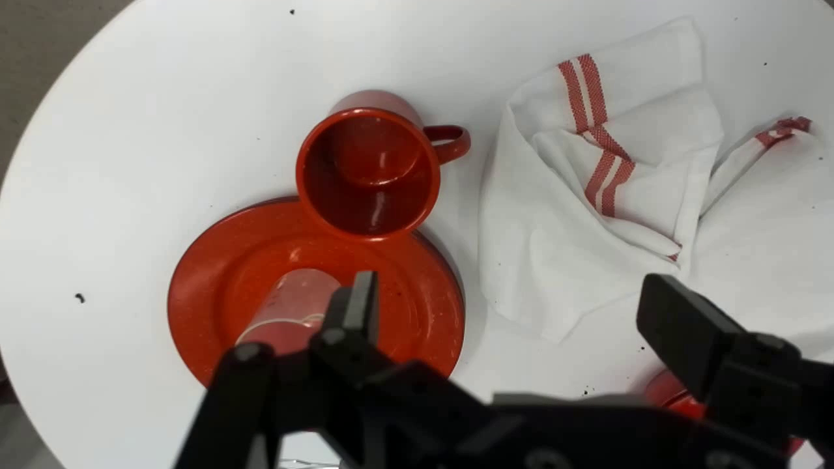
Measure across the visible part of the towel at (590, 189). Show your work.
True size ≈ 18.1 cm
Edges: (479, 230), (719, 143)
Apparent size = sqrt((719 - 479)^2 + (230 - 143)^2) = 255 px
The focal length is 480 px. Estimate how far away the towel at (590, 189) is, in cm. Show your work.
Depth = focal length * true size / apparent size = 480 * 18.1 / 255 = 34.1 cm
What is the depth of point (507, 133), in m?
0.341
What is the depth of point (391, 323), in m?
0.452
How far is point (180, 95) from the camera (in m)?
0.361
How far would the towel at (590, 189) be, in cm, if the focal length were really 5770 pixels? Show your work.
Depth = focal length * true size / apparent size = 5770 * 18.1 / 255 = 409.6 cm
